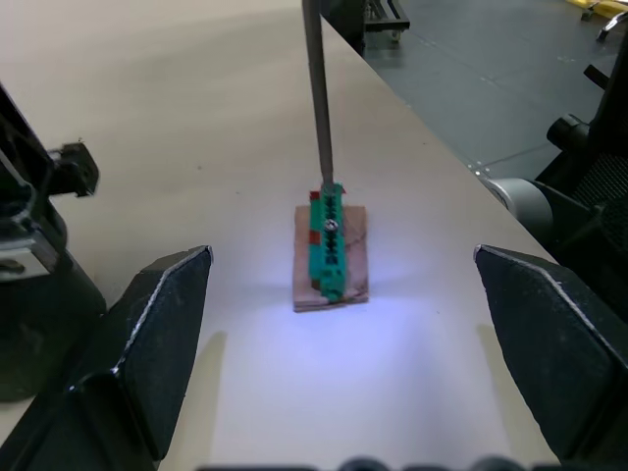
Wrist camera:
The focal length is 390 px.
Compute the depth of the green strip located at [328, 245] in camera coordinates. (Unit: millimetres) about 129 millimetres
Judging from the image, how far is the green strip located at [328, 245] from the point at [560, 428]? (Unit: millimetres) about 79 millimetres
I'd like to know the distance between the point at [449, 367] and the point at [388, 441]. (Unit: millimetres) about 29 millimetres
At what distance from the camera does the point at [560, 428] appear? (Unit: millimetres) about 67 millimetres
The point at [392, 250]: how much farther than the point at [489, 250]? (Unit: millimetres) about 44 millimetres
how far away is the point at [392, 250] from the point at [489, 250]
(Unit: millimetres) about 47 millimetres
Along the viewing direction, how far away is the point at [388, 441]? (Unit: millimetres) about 103 millimetres
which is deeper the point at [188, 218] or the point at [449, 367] the point at [188, 218]
